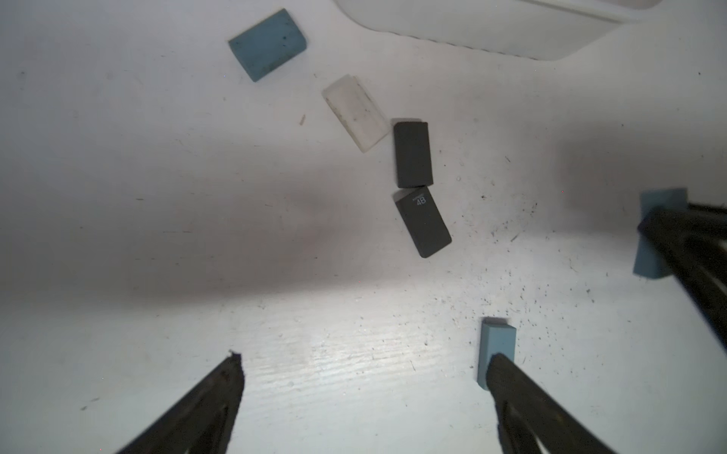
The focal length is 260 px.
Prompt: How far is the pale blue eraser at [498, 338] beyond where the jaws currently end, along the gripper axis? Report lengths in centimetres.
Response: 7.2 centimetres

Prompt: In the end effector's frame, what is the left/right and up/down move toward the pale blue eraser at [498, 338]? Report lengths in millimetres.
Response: right: 103 millimetres; down: 72 millimetres

